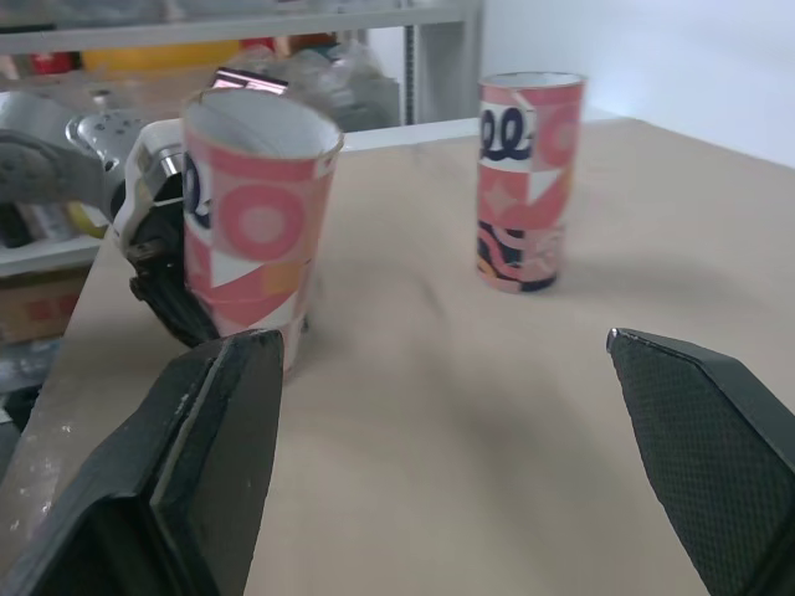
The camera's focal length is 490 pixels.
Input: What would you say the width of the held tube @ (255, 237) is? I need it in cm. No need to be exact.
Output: about 6cm
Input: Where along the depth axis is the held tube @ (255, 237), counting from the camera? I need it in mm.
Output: about 223mm
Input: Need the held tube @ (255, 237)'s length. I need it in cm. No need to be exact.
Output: about 12cm
